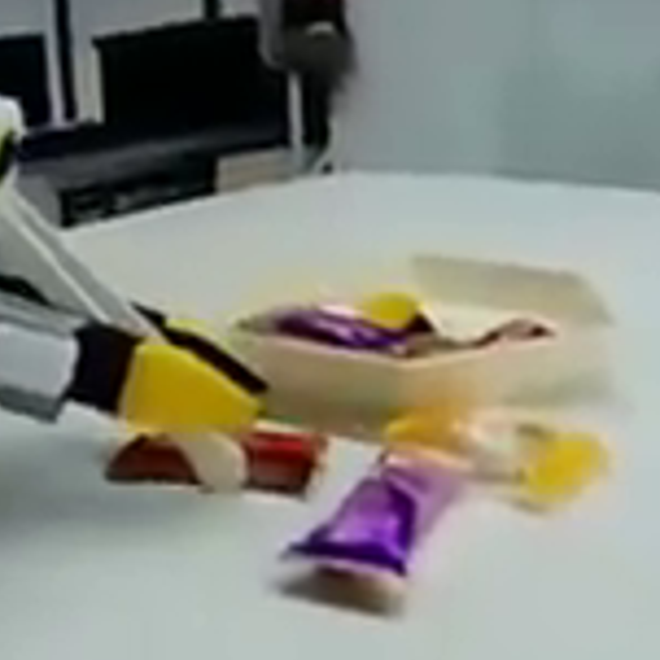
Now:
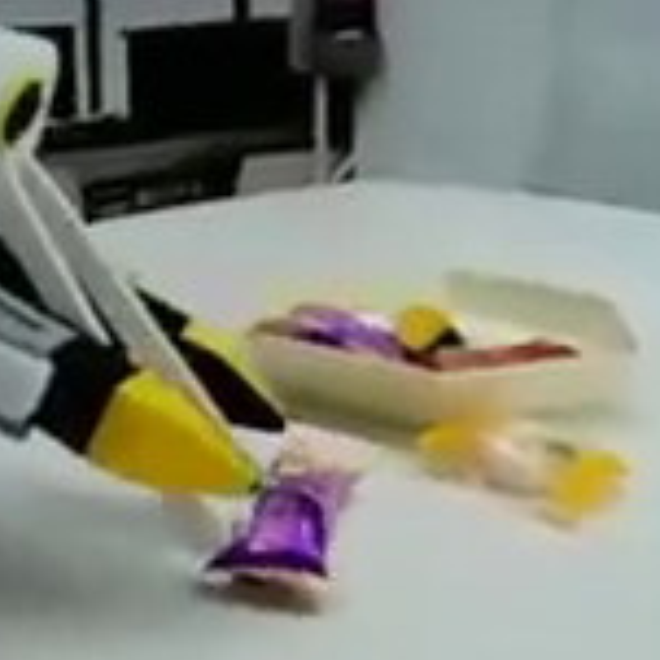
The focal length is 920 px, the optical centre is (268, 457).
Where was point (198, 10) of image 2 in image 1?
[167, 13]
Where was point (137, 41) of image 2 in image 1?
[108, 47]
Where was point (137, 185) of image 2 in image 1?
[114, 190]
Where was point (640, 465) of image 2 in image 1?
[617, 444]
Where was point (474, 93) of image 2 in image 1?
[447, 82]
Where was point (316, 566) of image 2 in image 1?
moved
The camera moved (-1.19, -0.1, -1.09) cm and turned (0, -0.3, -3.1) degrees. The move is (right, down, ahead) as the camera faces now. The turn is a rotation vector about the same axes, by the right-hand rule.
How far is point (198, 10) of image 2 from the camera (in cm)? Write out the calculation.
Match in image 1: (167, 13)
Lens distortion: too large to triangulate
Depth ≈ 366.4 cm
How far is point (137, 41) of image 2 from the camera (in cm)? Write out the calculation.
Match in image 1: (108, 47)
Lens distortion: too large to triangulate
Depth ≈ 340.0 cm
